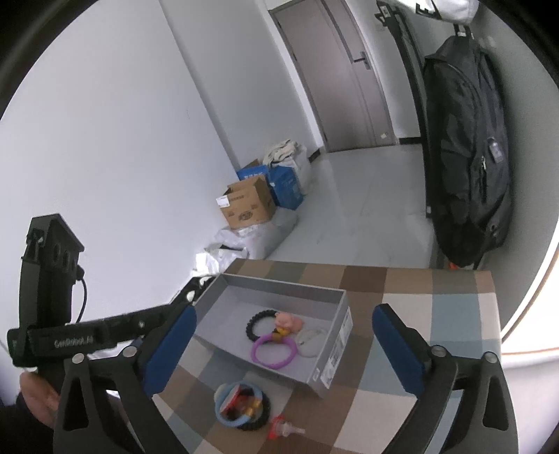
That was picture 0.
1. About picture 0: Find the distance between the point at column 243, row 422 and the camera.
Approximately 15.3 cm.
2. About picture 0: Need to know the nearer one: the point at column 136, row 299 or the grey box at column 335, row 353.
The grey box at column 335, row 353 is the nearer one.
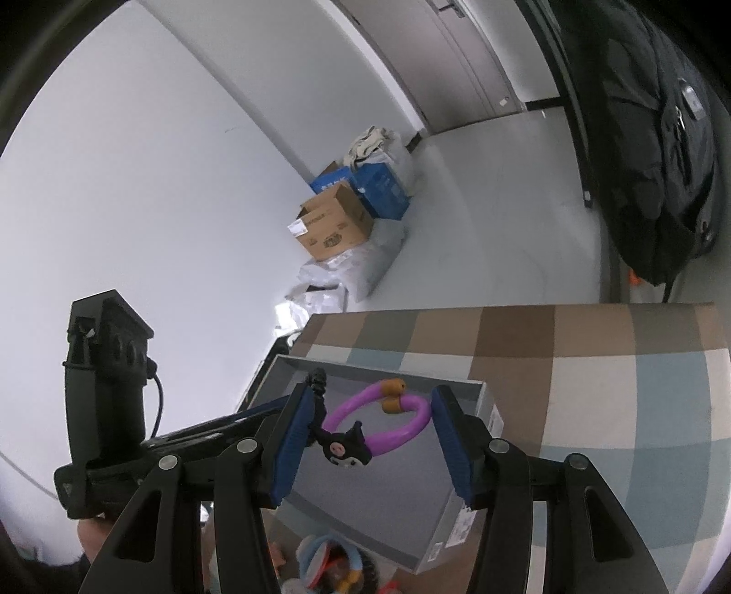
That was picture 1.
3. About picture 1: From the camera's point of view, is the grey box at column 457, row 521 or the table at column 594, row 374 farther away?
The table is the more distant one.
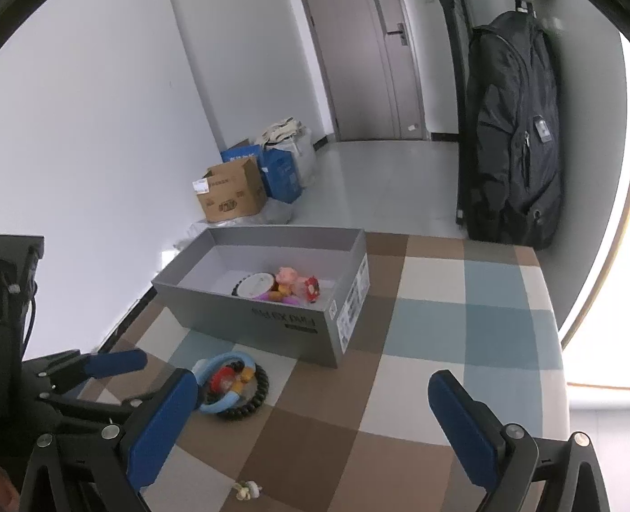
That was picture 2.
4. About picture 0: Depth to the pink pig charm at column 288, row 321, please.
The depth is 23.7 cm.
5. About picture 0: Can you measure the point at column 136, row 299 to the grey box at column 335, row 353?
I'd say 102.8 cm.
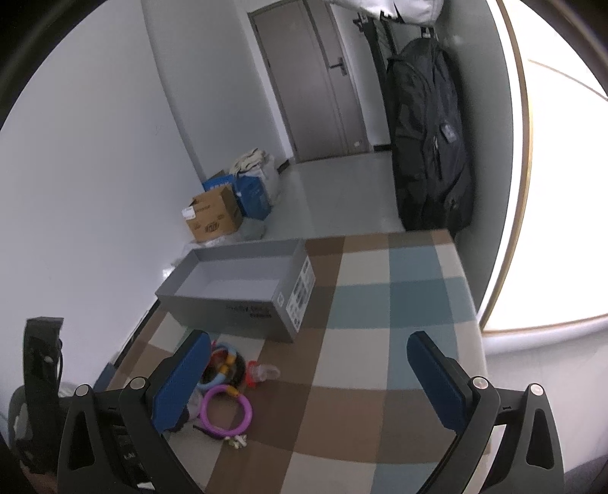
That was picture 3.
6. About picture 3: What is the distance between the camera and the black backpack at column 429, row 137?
32.2 cm from the camera.
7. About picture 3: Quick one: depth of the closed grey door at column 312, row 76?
179.0 cm, roughly.
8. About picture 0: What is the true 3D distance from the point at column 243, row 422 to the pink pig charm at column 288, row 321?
~12.7 cm
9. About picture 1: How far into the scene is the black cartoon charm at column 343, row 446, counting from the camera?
10.6 cm.
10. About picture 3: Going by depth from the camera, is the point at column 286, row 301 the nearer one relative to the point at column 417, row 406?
no
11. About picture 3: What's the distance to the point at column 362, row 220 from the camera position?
Maybe 119.4 cm.
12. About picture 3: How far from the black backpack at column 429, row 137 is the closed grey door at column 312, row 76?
Roughly 222.3 cm.
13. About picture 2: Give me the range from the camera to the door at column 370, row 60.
187.8 cm from the camera.
